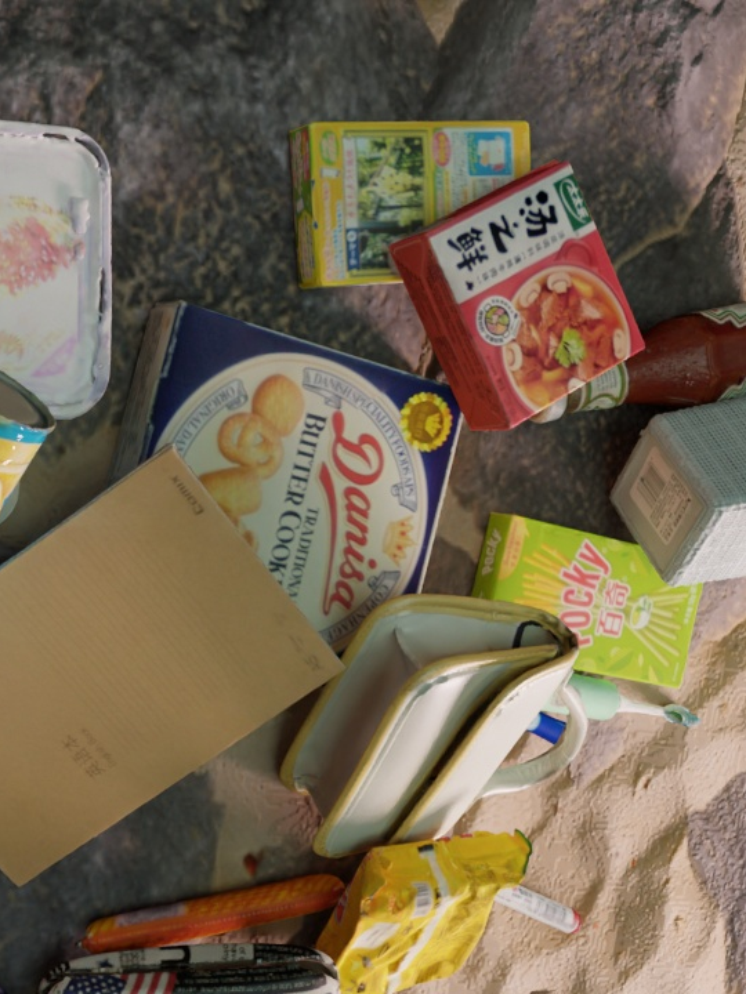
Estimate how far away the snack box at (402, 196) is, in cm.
70.9
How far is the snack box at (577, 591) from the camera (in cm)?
78.8
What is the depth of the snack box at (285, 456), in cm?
68.6
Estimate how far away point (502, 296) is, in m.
0.670
